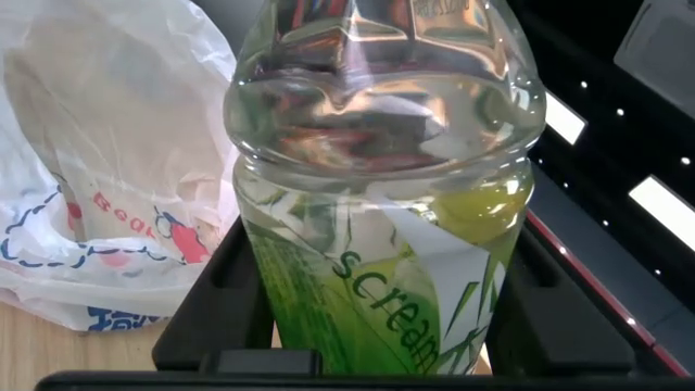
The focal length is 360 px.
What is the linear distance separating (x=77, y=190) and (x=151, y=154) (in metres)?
0.105

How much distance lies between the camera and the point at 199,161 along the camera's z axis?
352mm

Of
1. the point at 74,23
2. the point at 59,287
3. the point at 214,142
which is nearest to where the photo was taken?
the point at 59,287

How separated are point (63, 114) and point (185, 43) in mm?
114

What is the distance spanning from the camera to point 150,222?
295mm

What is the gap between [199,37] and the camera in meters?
0.322

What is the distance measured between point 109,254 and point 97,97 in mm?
183

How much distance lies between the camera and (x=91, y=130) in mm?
302

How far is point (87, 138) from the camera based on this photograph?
29.6 cm

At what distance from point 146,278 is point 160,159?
149 millimetres

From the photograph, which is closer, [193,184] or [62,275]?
[62,275]

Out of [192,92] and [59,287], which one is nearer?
[59,287]

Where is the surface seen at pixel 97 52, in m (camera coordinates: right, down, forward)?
(-0.212, -0.122, 0.298)

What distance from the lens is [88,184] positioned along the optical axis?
0.265 meters

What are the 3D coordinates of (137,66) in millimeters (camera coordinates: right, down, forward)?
(-189, -117, 318)

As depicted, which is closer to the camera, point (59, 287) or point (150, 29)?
point (59, 287)

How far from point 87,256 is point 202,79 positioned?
0.200 meters

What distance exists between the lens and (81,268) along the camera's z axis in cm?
20.4

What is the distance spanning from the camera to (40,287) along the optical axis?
0.628 feet

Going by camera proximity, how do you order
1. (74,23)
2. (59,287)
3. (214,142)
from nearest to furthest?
(59,287) < (74,23) < (214,142)

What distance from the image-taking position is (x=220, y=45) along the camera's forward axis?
1.085ft

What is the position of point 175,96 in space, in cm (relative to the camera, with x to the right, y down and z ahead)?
(-16.4, -9.6, 33.8)
